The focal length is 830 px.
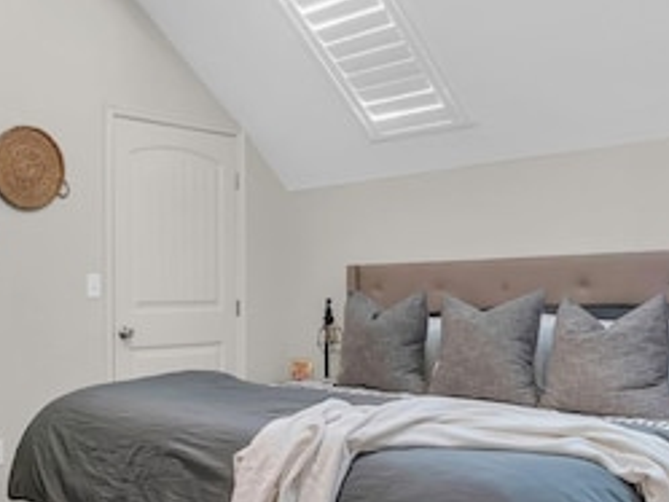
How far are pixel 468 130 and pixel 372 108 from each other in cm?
48

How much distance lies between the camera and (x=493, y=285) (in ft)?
13.6

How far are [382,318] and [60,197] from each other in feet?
5.25

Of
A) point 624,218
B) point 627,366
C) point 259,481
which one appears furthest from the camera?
point 624,218

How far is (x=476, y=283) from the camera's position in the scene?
13.8 feet

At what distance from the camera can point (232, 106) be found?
4.70 m

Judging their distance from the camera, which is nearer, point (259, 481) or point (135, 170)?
point (259, 481)

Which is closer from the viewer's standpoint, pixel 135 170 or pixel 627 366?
pixel 627 366

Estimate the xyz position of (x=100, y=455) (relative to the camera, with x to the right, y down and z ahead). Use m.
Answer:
(-0.75, 0.66, 2.56)

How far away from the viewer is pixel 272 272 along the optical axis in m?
4.97

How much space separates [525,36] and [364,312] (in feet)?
4.38

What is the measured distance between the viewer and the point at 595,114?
3898 mm

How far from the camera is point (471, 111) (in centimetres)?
410

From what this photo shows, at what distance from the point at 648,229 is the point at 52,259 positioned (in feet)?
8.49

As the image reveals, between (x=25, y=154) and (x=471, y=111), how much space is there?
205cm

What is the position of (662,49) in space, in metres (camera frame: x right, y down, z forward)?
(1.18, -0.75, 3.56)

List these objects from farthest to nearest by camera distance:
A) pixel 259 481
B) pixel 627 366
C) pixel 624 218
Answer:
pixel 624 218 → pixel 627 366 → pixel 259 481

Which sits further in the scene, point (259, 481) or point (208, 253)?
point (208, 253)

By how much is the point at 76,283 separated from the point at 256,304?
127 centimetres

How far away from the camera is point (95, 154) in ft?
13.1

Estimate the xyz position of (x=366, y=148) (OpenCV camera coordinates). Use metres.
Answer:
(0.13, -0.52, 4.54)

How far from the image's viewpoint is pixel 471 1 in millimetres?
3692

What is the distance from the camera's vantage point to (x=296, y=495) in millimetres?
2033
